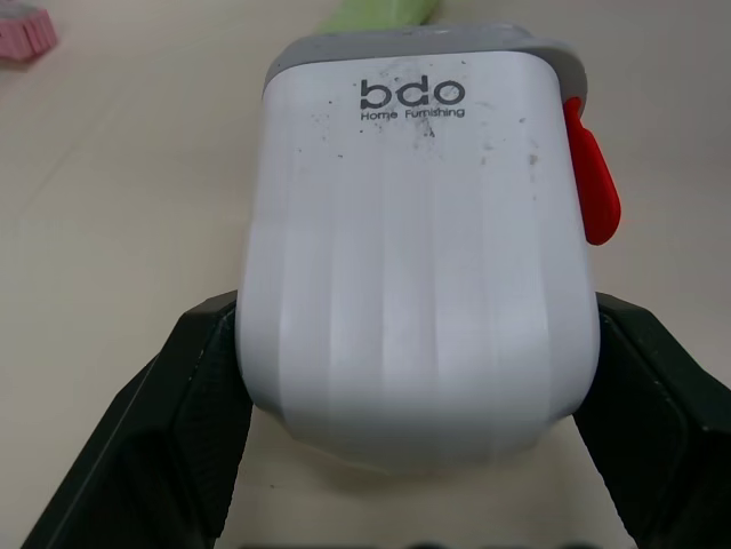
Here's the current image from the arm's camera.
Check whether the distance from the camera to the surface at (323, 423) exceeds 12 centimeters. No.
Give me the depth of the surface at (692, 381). Report lengths in centimetres. Answer in a sentence. That's 6.1 centimeters.
Quick one: depth of the surface at (296, 342)? Report lengths in centimetres. Answer in a sentence. The camera is 6.8 centimeters from the surface at (296, 342).
Work out how far the surface at (488, 111) is from the camera's viewpoint. Report lengths in centimetres. Answer in a sentence. I'd say 8.1 centimeters.
Is the surface at (462, 215) at less than 3 centimeters from the camera? No.
